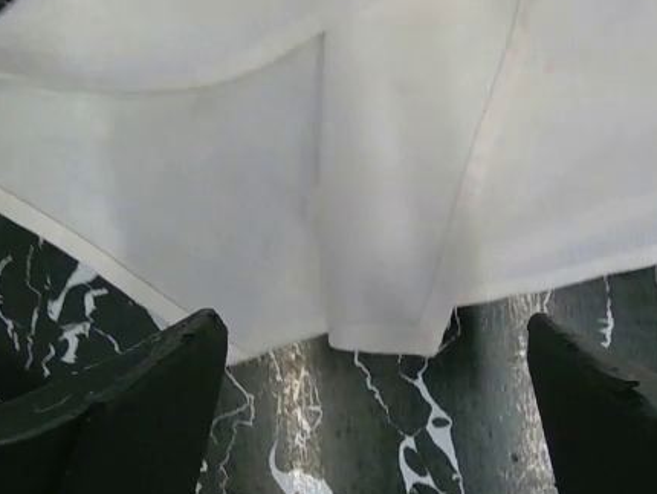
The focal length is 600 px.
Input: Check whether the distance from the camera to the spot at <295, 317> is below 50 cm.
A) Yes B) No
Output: A
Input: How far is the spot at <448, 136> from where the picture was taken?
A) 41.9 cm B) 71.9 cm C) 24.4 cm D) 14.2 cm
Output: C
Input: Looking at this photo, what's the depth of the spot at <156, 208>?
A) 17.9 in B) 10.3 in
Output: B
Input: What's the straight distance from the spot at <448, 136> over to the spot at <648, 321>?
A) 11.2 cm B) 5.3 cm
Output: A
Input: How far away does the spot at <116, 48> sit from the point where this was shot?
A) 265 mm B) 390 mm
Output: A
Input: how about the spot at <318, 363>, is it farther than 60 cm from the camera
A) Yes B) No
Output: B
